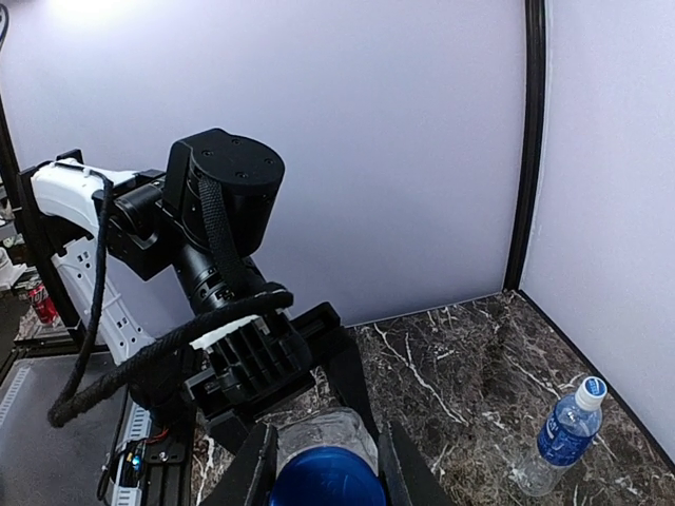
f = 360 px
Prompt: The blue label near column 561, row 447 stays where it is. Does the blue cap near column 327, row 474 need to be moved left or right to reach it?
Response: right

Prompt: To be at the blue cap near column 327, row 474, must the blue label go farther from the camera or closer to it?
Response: closer

